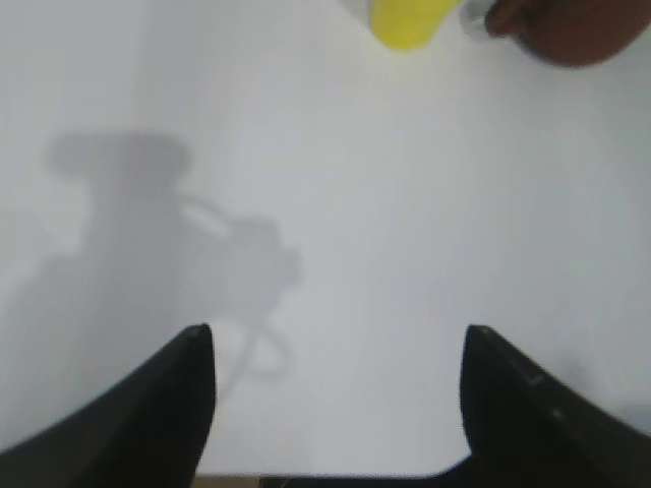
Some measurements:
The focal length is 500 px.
Q1. For this image, determine the depth of the blurred yellow cup at x=409, y=22.
1. 206 cm
2. 61 cm
3. 34 cm
4. 112 cm
A1. 3

Q2. I'd like the distance from the camera to pixel x=524, y=169.
1. 21 cm
2. 36 cm
3. 60 cm
A2. 2

Q3. How distant is pixel x=524, y=169 from the blurred yellow cup at x=409, y=22?
1. 34 cm
2. 13 cm
3. 54 cm
4. 21 cm
A3. 2

Q4. How far into the scene is pixel x=515, y=357, counting from the camera?
1. 10 cm
2. 5 cm
A4. 1

